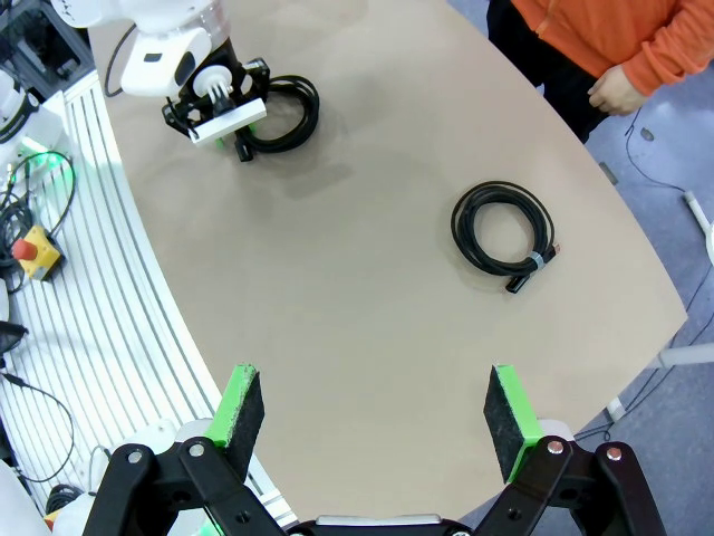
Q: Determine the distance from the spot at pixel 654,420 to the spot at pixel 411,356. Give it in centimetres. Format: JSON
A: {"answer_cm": 144.9}
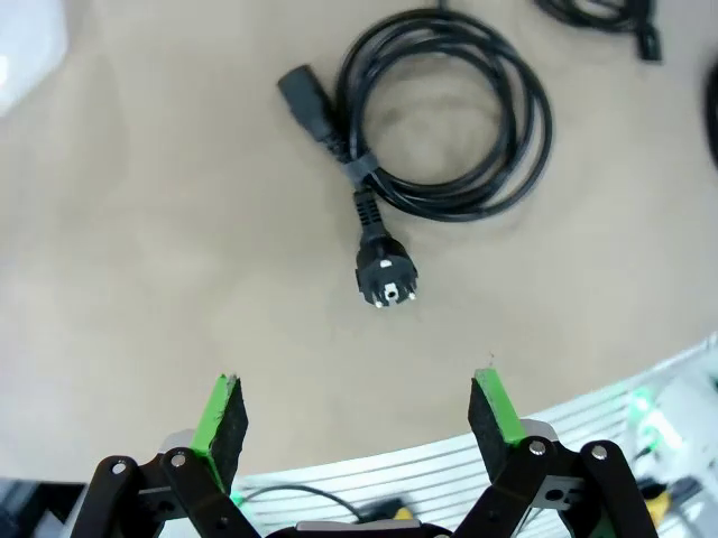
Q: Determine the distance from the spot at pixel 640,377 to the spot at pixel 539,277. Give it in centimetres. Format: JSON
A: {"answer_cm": 39.2}
